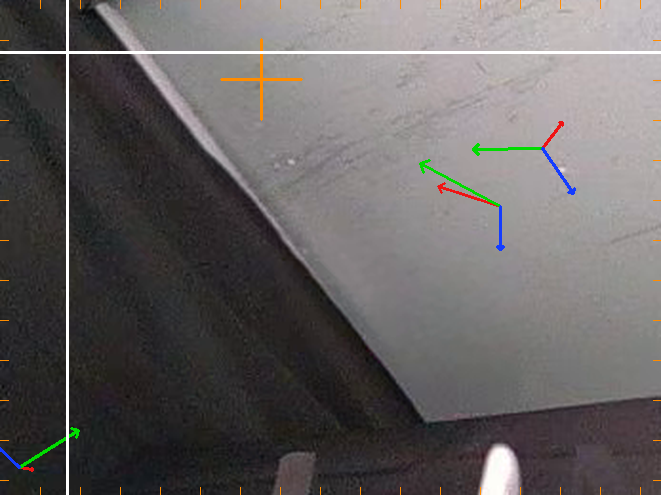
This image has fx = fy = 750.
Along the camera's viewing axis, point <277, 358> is 1022 millimetres out.
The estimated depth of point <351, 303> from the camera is 1020 millimetres.
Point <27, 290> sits 932 millimetres from the camera.
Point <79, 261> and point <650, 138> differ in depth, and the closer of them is point <650, 138>.
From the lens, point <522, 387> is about 928 millimetres away.
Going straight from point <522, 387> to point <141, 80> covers 611 millimetres.
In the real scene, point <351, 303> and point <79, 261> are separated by 348 millimetres, point to point.
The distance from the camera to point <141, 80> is 951 millimetres.
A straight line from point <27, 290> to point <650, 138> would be 722 millimetres long.
